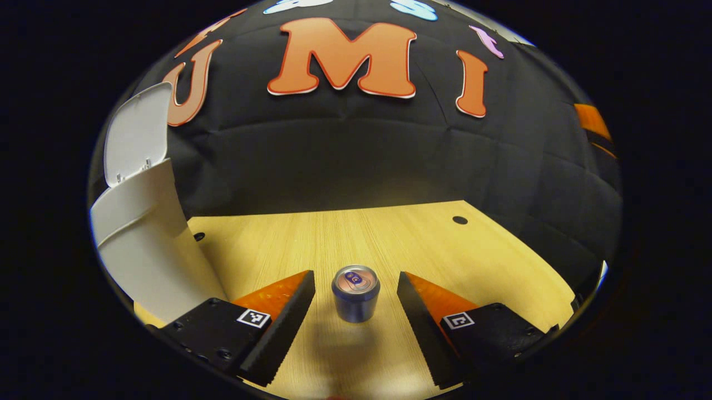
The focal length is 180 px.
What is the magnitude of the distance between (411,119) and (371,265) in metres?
0.449

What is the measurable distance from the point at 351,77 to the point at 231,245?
1.882 ft

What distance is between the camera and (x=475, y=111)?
43.9 cm

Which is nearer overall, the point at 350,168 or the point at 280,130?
the point at 280,130

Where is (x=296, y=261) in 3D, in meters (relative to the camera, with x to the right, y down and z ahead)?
(-0.130, 0.151, 0.362)

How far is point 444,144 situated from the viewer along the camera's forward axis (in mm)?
508

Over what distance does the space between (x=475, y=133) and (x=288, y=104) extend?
62.8cm

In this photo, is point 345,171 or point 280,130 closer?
point 280,130

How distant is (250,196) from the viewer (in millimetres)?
482

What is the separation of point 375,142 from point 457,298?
454 millimetres

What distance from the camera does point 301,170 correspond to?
476mm

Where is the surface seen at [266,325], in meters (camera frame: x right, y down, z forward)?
(-0.043, 0.068, 0.059)

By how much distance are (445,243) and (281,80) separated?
638 millimetres

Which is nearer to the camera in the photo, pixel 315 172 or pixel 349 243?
pixel 349 243

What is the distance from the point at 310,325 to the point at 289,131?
47.6 cm

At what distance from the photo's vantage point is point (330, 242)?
0.435 m

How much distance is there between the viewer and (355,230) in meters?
0.482

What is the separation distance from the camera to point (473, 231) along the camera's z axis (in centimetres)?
47.1

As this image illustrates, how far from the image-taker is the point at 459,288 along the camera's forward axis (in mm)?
286

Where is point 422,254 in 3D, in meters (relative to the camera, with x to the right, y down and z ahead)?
(0.166, 0.143, 0.395)

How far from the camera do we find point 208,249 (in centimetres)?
34.5
